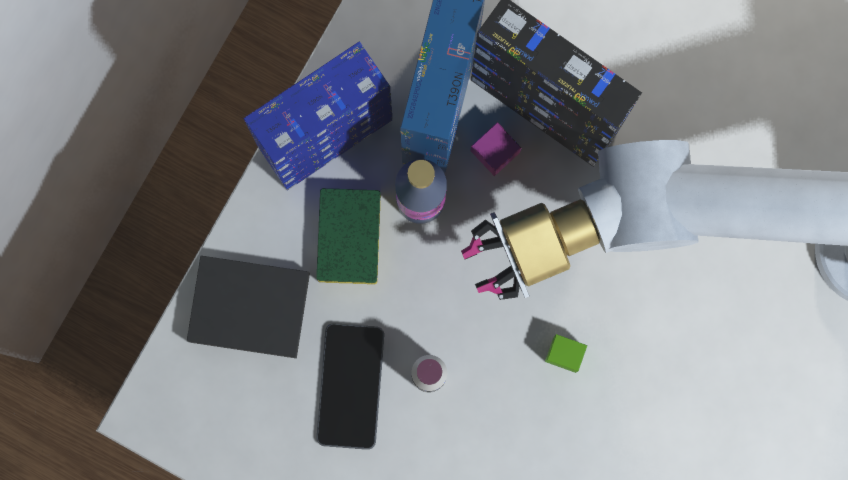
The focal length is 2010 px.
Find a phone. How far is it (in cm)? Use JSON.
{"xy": [350, 386], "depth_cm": 244.0}
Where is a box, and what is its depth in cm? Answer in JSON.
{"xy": [248, 307], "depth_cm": 243.1}
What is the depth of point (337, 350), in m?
2.44
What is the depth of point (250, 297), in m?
2.43
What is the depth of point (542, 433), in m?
2.44
